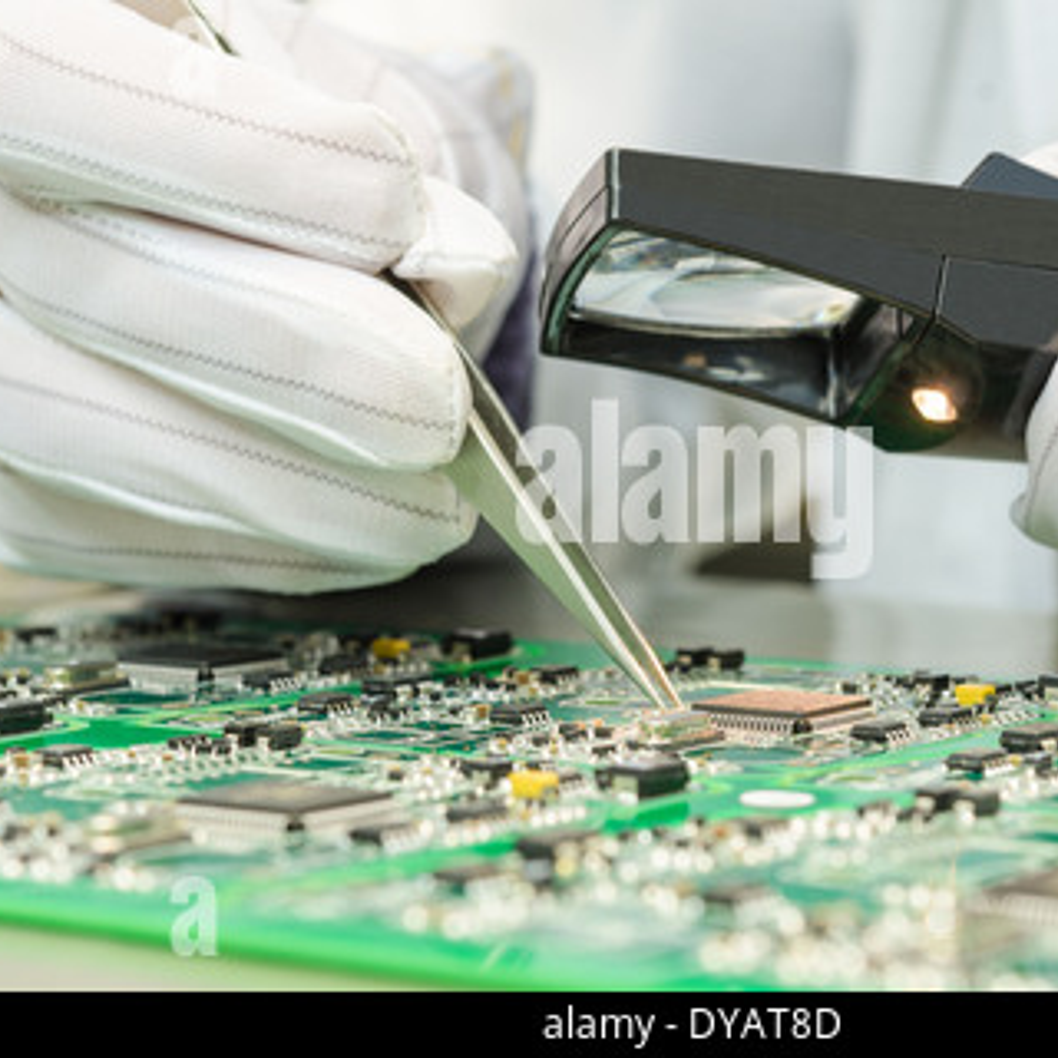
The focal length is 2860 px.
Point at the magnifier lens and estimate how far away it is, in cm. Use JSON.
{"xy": [702, 292], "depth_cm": 41.8}
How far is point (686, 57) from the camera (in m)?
0.614
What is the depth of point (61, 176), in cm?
43.3
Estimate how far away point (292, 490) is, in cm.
45.3
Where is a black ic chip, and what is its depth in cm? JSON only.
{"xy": [646, 775], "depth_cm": 33.0}
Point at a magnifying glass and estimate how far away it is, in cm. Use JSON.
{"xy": [841, 289], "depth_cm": 40.6}
